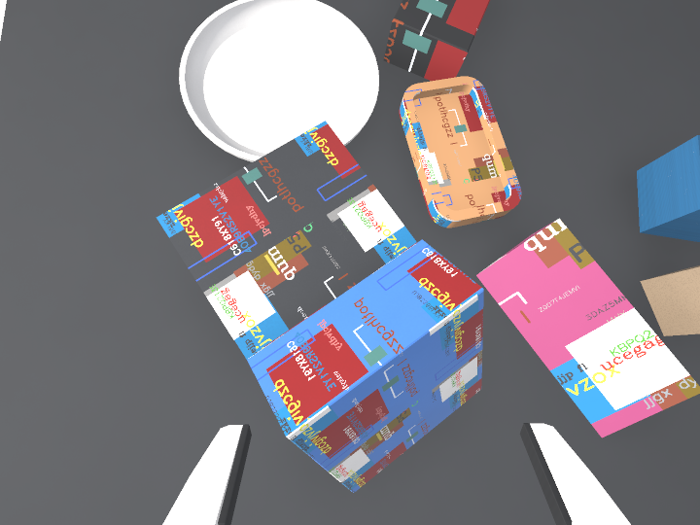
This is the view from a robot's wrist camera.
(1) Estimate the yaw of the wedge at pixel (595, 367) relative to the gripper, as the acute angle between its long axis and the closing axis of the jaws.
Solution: 55 degrees
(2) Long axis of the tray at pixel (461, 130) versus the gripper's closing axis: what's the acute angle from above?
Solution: 77 degrees
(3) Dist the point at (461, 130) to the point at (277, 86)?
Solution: 14 centimeters
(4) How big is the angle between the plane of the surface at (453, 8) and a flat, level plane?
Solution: 0 degrees
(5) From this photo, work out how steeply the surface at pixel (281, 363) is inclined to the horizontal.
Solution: 32 degrees
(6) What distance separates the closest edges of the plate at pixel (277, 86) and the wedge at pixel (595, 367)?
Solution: 12 centimeters
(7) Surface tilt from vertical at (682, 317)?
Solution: 0 degrees
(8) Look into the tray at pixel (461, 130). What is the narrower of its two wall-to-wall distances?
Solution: 5 centimeters
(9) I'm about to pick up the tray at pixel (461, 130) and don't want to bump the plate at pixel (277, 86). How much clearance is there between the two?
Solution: 2 centimeters
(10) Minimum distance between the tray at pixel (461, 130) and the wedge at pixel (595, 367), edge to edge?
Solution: 2 centimeters
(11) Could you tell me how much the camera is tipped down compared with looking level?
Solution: 76 degrees
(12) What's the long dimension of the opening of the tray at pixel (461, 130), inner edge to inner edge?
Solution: 9 centimeters
